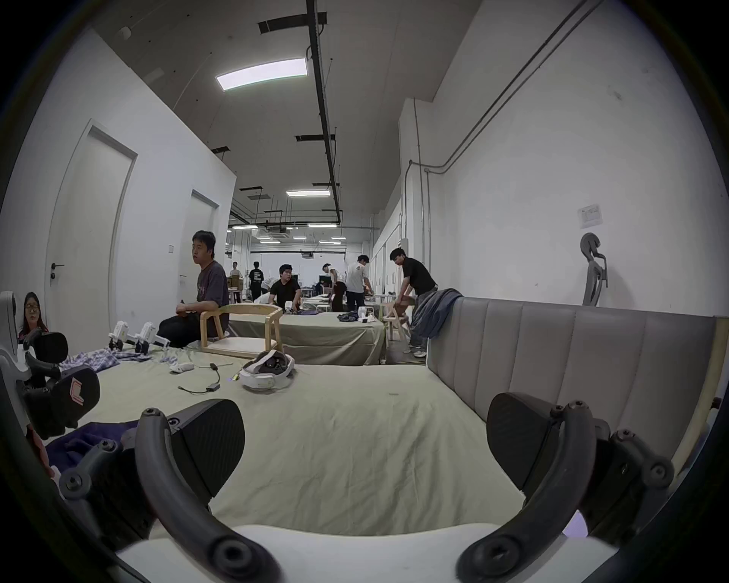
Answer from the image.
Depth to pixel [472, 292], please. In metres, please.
2.908 m
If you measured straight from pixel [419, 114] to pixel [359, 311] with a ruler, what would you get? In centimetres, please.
450.3 cm
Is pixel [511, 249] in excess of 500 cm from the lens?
no
